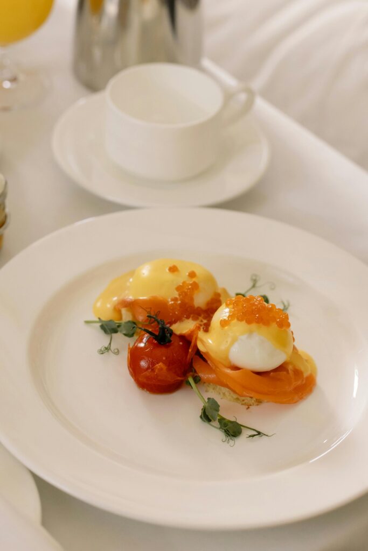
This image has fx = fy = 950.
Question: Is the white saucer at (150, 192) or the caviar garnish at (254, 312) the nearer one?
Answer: The caviar garnish

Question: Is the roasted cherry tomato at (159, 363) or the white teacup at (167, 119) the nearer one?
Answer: The roasted cherry tomato

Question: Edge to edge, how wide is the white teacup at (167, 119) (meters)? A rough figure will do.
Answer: 0.09 meters

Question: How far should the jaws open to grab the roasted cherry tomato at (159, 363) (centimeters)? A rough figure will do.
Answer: 4 centimeters

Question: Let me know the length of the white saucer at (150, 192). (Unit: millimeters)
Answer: 160 millimeters

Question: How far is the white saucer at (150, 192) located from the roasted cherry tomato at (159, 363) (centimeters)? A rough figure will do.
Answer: 18 centimeters

